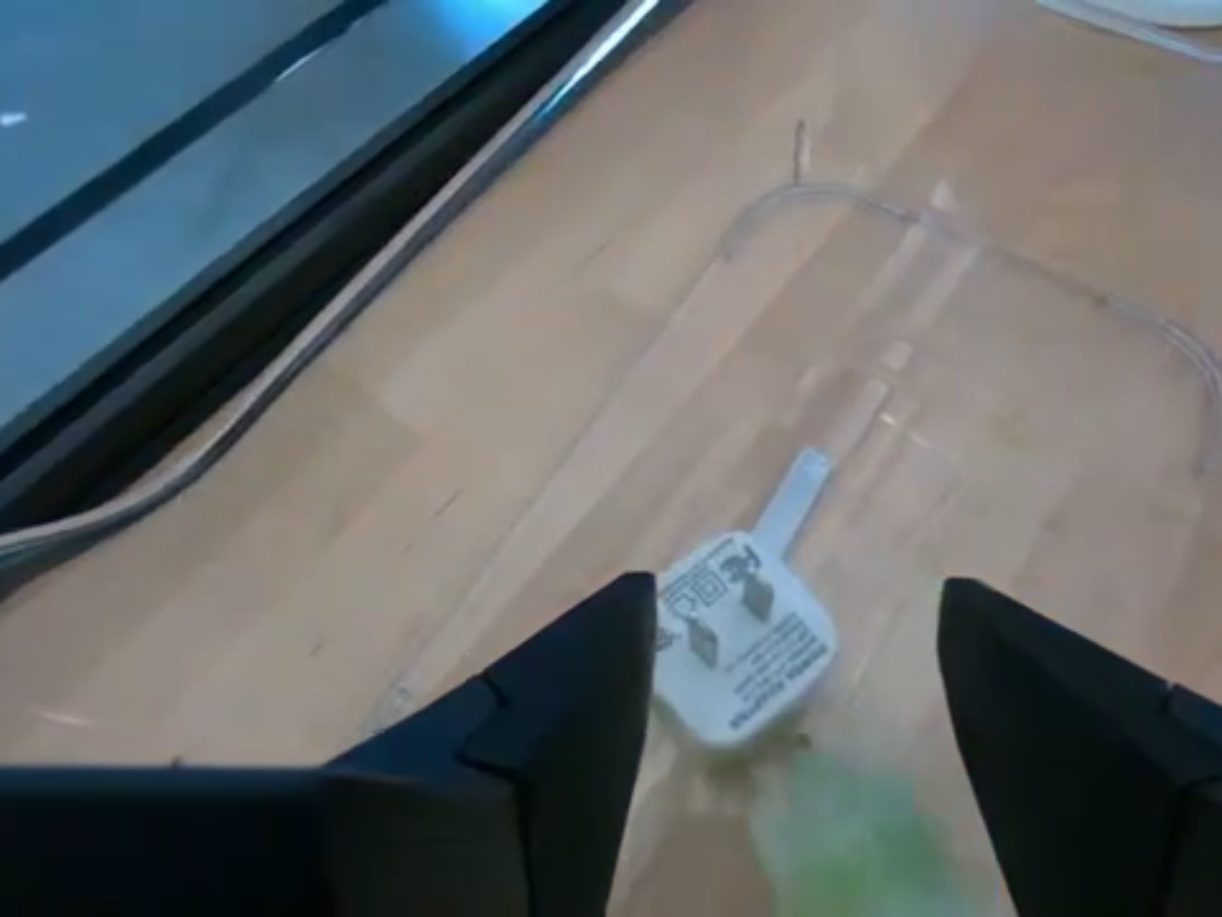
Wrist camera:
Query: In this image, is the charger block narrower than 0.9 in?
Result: nope
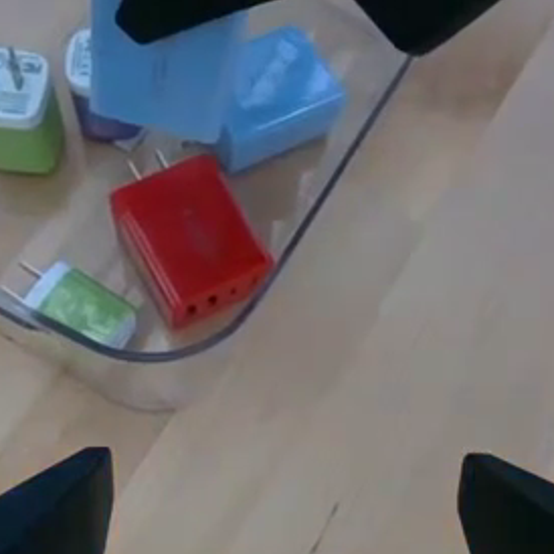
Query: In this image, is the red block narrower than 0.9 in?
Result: nope
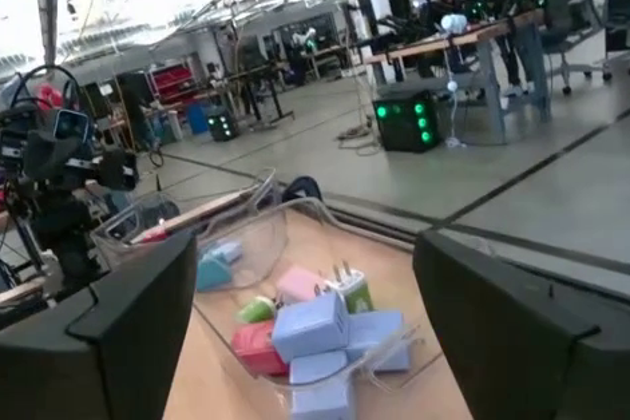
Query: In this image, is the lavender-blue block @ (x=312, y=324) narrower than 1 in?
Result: nope
